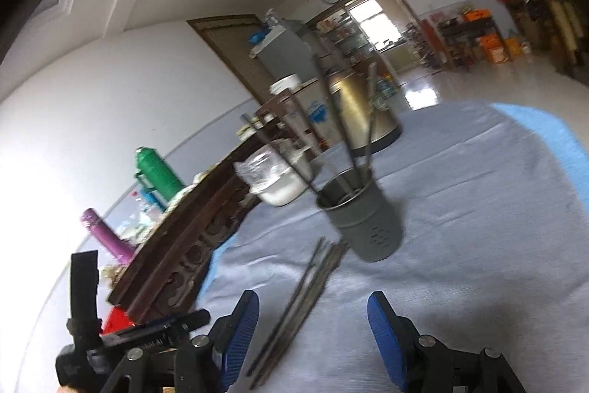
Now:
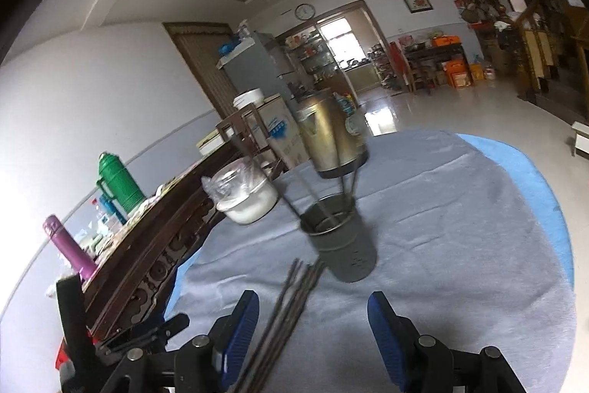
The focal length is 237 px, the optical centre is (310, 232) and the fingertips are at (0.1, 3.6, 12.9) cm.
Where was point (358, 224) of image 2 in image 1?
[378, 198]
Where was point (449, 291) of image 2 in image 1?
[477, 274]
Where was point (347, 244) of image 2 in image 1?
[363, 220]
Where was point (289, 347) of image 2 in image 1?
[306, 328]
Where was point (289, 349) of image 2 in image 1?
[305, 330]
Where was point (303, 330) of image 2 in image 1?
[321, 311]
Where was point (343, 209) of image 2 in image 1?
[360, 182]
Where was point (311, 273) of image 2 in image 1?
[334, 252]
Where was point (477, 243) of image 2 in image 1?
[511, 219]
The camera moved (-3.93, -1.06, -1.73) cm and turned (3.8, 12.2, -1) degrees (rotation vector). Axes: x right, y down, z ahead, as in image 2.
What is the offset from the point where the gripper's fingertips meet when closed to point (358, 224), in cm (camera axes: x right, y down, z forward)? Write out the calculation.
Same point in image 1: (378, 198)
Lens distortion: small
Corrected for the turn = (378, 198) rotated by (-3.8, -12.2, 1) degrees = (326, 216)
Parallax in x = 326 - 358 = -32 px
Pixels from centre = 326 - 310 = 16 px
Depth = (focal length * move right - pixels from centre * move ahead) / parallax = (237 * (-3.93) - 16 * (-1.73)) / (-32) = (-931.41 - (-27.68)) / (-32) = -903.73 / (-32) = 28.2 cm
Right of the camera = (x - centre x) * depth / focal length = (358 - 310) * 28.2 / 237 = 5.7 cm
Down from the camera = (y - centre y) * depth / focal length = (224 - 232) * 28.2 / 237 = -1.0 cm
Offset = (right, down, depth) - fingertips = (5.7, -1.0, 28.2) - (0.1, 3.6, 12.9) = (5.6, -4.6, 15.3) cm
Is that point where the fingertips would close? no
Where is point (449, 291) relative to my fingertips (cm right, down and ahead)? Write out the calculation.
Same point in image 1: (477, 274)
Lens distortion: too large to triangulate
Depth: about 23.3 cm
Right of the camera: about 15.9 cm
Down from the camera: about 6.8 cm
Offset = (right, down, depth) - fingertips = (15.9, 6.8, 23.3) - (0.1, 3.6, 12.9) = (15.8, 3.2, 10.4) cm
Is that point where the fingertips would close? no
